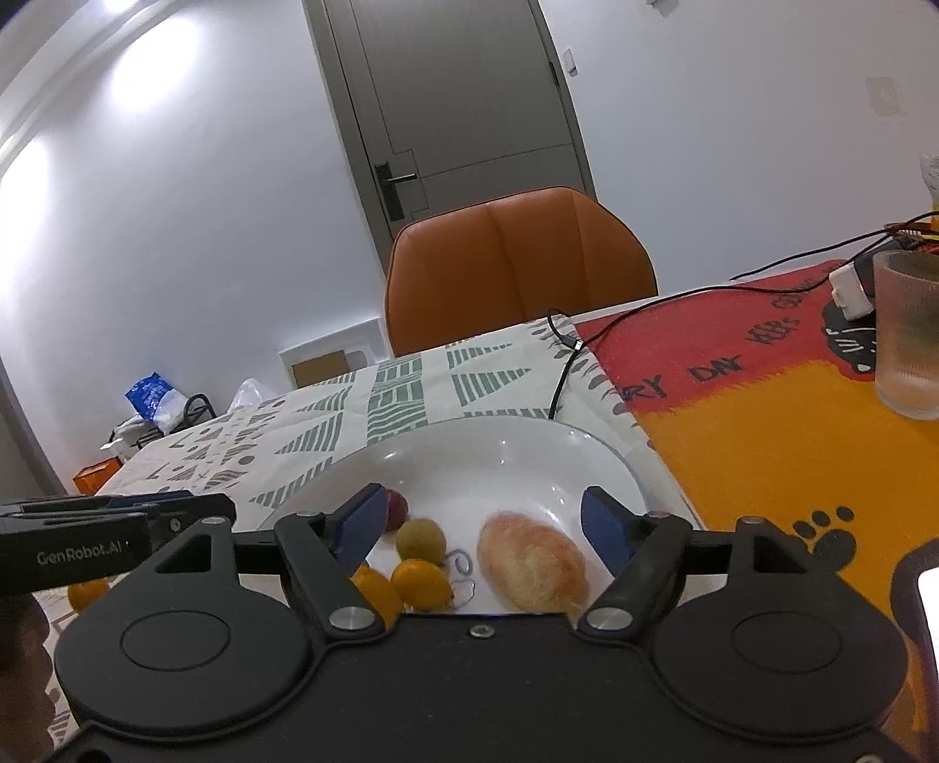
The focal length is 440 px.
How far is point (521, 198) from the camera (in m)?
0.78
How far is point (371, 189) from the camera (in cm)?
149.6
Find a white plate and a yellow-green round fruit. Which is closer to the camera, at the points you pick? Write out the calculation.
White plate: pixel (529, 445), depth: about 24.2 cm
Yellow-green round fruit: pixel (418, 537), depth: about 20.0 cm
Compare the depths: 20.0 < 24.2
Answer: yellow-green round fruit
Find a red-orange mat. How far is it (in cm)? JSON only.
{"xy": [764, 412], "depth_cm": 25.5}
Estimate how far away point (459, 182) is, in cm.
151.7
